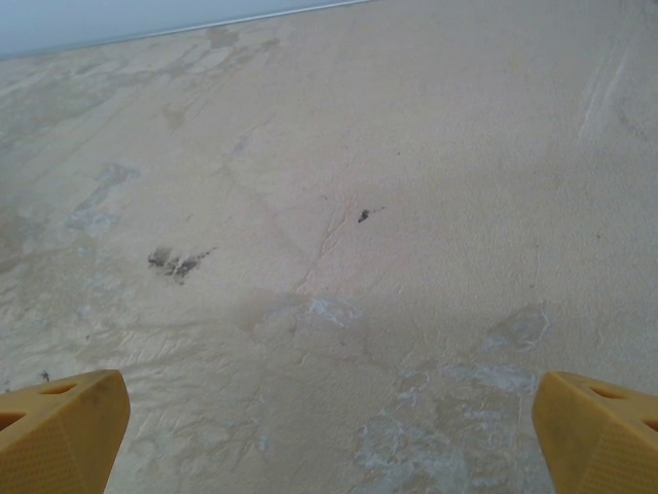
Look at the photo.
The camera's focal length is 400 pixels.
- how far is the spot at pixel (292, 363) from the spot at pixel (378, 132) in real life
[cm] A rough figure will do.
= 15
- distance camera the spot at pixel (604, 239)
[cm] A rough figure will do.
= 18
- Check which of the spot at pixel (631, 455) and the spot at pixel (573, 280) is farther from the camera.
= spot at pixel (573, 280)
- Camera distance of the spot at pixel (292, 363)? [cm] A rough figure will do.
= 17
